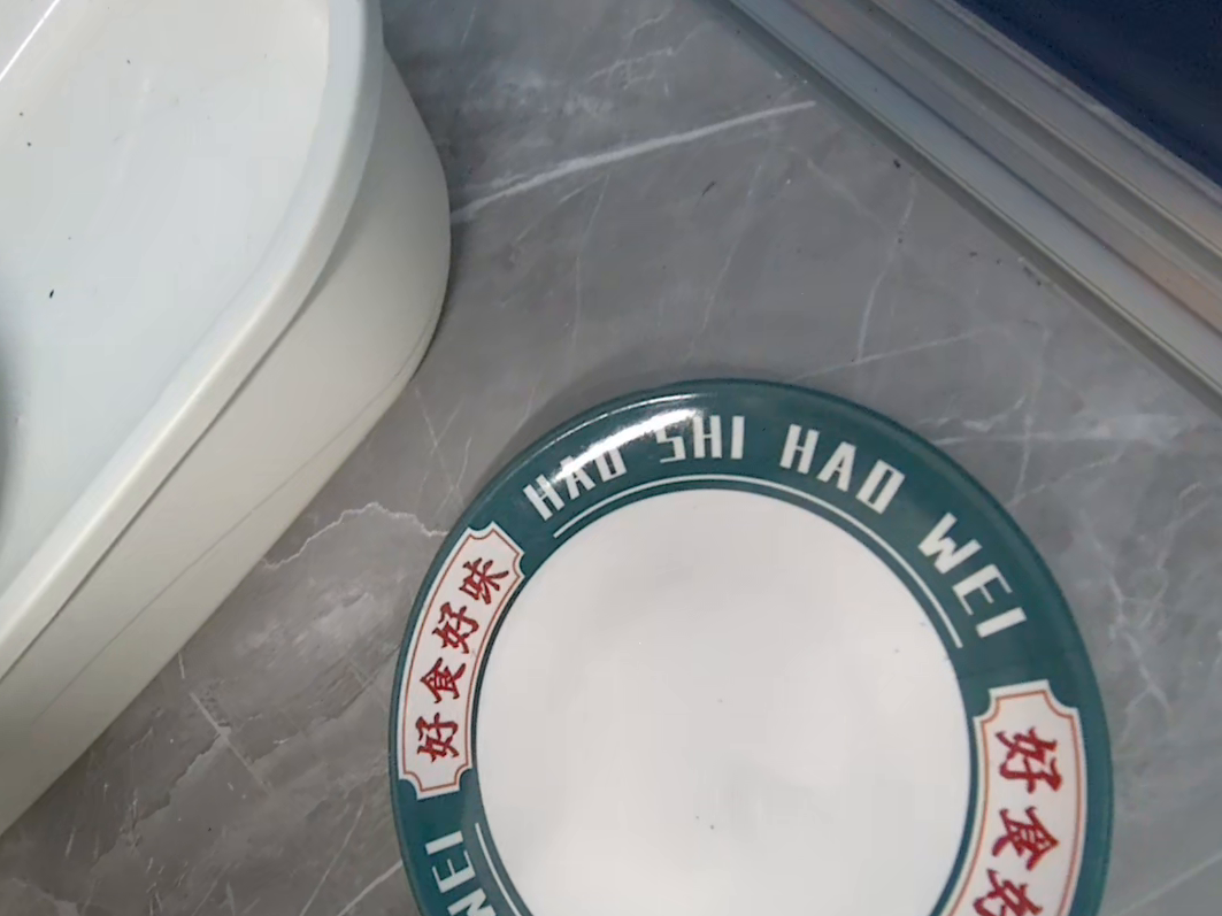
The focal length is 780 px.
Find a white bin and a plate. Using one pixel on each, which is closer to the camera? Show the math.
White bin: at (81, 116), depth ≈ 34.9 cm
Plate: at (747, 715), depth ≈ 20.8 cm
Comparison: 20.8 < 34.9
Closer to the camera: plate
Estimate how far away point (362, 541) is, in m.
0.269
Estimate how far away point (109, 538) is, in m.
0.192
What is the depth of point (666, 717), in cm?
21.7
